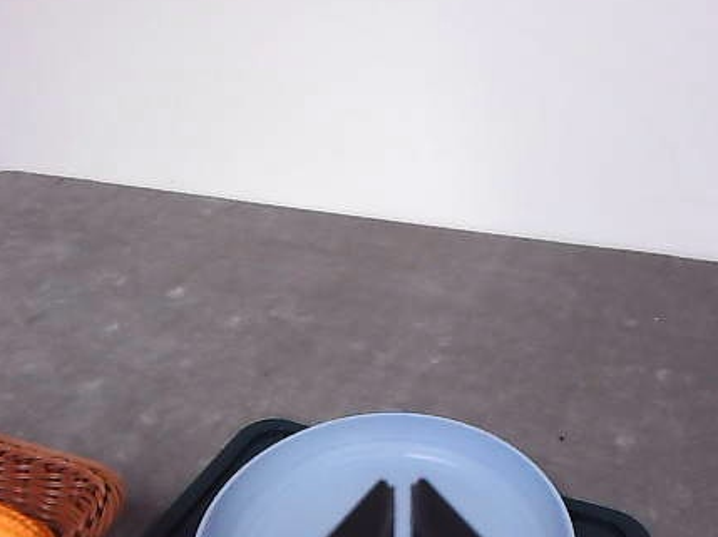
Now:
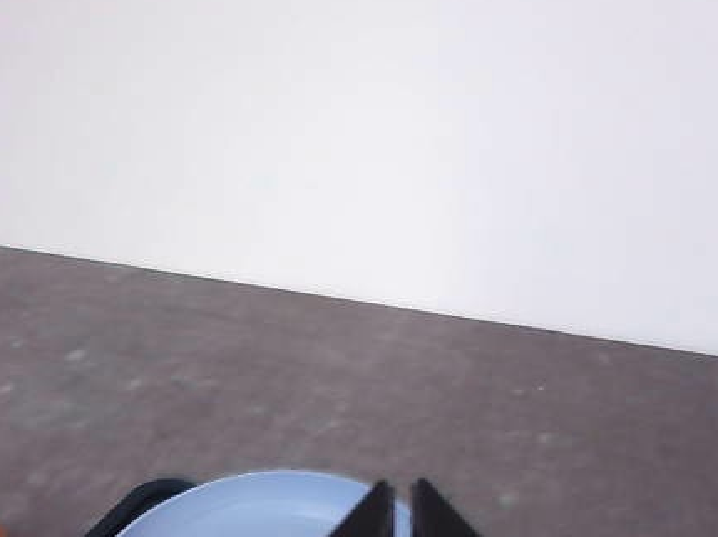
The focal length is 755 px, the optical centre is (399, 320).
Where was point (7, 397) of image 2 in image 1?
[114, 336]
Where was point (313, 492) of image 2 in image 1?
[421, 434]
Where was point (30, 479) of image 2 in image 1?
[142, 419]
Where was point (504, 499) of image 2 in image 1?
[621, 441]
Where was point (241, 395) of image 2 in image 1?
[340, 331]
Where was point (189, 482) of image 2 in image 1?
[296, 422]
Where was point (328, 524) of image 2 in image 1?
[437, 468]
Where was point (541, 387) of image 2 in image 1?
[655, 318]
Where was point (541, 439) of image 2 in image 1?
[658, 375]
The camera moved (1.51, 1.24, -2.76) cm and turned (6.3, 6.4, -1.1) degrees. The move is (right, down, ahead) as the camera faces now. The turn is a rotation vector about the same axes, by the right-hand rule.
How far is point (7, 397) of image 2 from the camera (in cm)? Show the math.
Match in image 1: (114, 336)
Lens distortion: small
With the camera's turn undone = (114, 336) rotated by (-6.3, -6.4, 1.1) degrees = (9, 416)
Disparity in y = 416 - 397 = 19 px
Pixels from centre = 416 - 320 = 96 px
Depth = (focal length · move down - pixels from centre · move ahead) / disparity = (755 · 1.24 - 96 · (-2.76)) / 19 = (936.2 - (-264.96)) / 19 = 1201.16 / 19 = 63.2 cm
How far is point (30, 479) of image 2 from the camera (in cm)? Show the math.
Match in image 1: (142, 419)
Lens distortion: small
With the camera's turn undone = (142, 419) rotated by (-6.3, -6.4, 1.1) degrees = (34, 506)
Disparity in y = 506 - 479 = 27 px
Pixels from centre = 506 - 320 = 186 px
Depth = (focal length · move down - pixels from centre · move ahead) / disparity = (755 · 1.24 - 186 · (-2.76)) / 27 = (936.2 - (-513.36)) / 27 = 1449.56 / 27 = 53.7 cm
